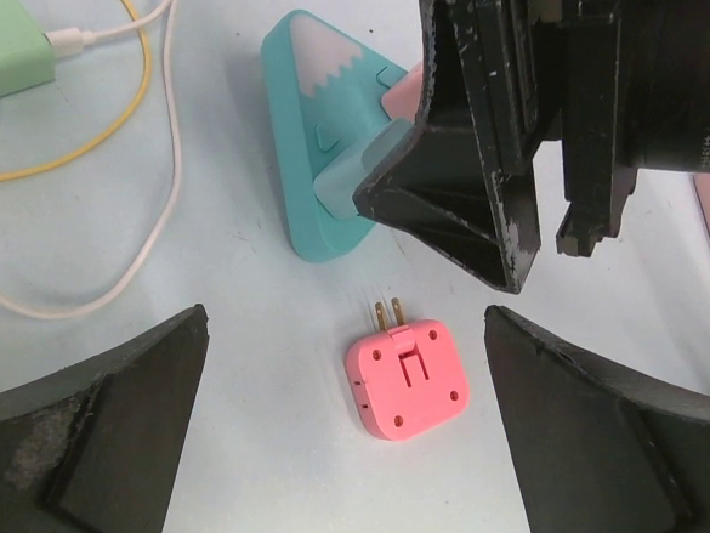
distance camera pixel column 365, row 434
Report lengths in millimetres. Number only.
253
distance camera pixel column 419, row 234
Report lengths in millimetres. Number only.
188
distance camera pixel column 603, row 260
Report lengths in millimetres. Number only.
395
